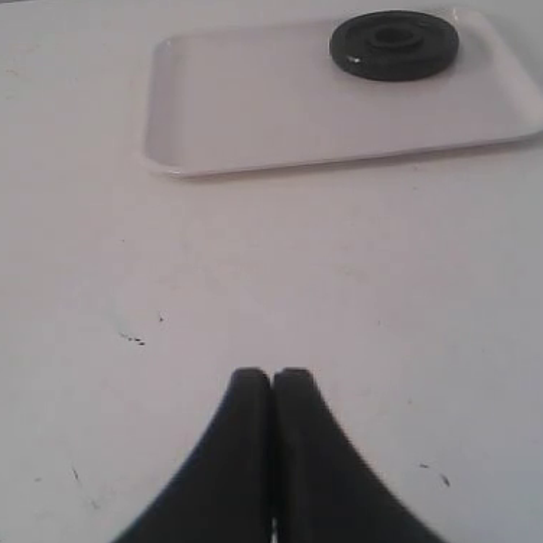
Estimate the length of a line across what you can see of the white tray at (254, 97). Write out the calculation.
True size: about 25.7 cm
Opposite edges: (149, 108), (527, 71)
Size in the image = sqrt((527 - 149)^2 + (108 - 71)^2) = 380 px
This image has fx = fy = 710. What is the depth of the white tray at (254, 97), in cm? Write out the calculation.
Distance = focal length * true size / size in the image = 710 * 25.7 / 380 = 48.0 cm
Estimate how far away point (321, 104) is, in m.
0.478
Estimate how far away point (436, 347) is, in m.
0.317
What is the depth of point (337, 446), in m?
0.090
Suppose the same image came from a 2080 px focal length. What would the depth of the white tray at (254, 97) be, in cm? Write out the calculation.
Distance = focal length * true size / size in the image = 2080 * 25.7 / 380 = 140.7 cm
